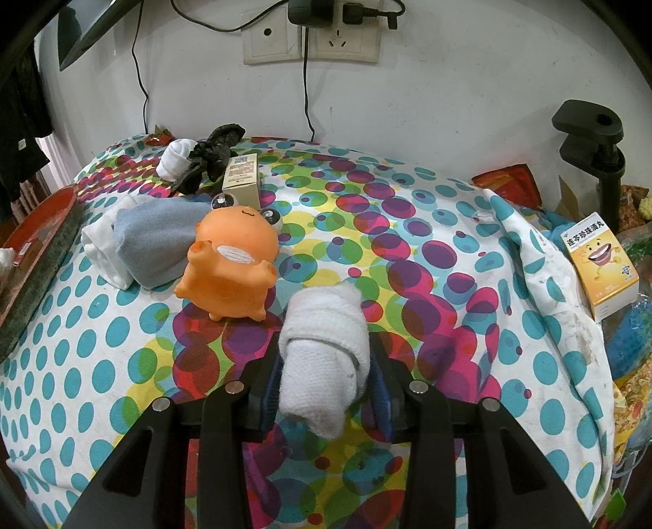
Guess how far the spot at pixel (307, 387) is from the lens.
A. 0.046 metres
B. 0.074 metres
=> B
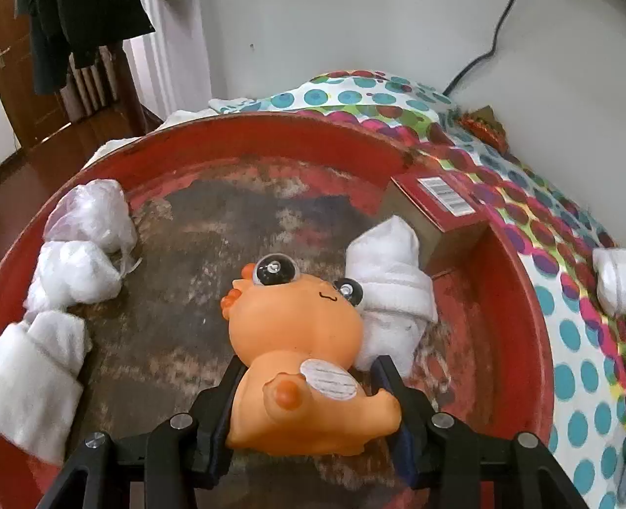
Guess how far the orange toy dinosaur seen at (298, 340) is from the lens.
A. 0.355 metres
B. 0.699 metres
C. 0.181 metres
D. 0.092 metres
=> D
